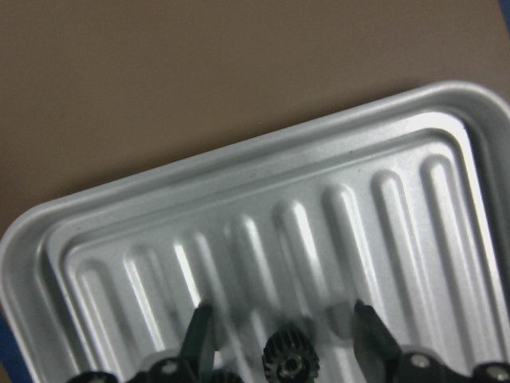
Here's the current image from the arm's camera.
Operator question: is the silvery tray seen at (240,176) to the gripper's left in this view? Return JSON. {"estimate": true}
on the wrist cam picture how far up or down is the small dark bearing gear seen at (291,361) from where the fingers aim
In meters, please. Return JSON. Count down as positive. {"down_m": 0.008}
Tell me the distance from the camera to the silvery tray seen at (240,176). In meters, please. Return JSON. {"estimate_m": 0.144}
